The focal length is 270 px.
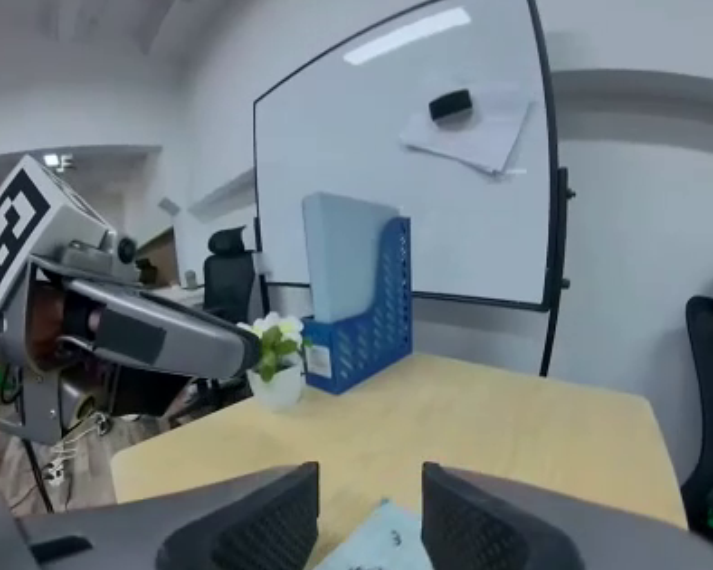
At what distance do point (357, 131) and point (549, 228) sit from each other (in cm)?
63.2

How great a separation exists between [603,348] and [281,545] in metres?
1.016

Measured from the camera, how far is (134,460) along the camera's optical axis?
0.257 m

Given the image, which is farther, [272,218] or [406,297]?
[272,218]

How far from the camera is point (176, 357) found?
0.394 feet

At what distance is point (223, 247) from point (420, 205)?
54.11 inches

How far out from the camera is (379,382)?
1.552ft

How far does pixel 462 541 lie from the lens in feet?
0.190

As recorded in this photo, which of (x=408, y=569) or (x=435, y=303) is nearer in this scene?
(x=408, y=569)

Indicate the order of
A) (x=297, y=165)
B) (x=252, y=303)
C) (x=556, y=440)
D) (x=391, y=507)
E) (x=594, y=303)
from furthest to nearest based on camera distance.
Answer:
(x=252, y=303) → (x=297, y=165) → (x=594, y=303) → (x=556, y=440) → (x=391, y=507)

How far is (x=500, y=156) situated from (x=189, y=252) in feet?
8.946

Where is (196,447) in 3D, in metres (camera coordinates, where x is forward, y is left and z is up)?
(0.295, 0.218, -0.207)

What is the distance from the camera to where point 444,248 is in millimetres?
711

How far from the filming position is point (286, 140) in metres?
1.063

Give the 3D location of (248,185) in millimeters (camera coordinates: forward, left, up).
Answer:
(1791, 723, 684)

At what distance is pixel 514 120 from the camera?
547mm

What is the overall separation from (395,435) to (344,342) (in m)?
0.179

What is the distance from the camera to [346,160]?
882 millimetres

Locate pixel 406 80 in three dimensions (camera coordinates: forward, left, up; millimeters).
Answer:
(706, -132, 591)

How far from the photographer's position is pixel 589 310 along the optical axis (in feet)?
2.278

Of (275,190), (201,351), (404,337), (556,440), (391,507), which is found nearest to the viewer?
(201,351)

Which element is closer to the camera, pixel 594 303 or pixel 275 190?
pixel 594 303

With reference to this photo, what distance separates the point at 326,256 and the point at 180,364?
1.063 ft
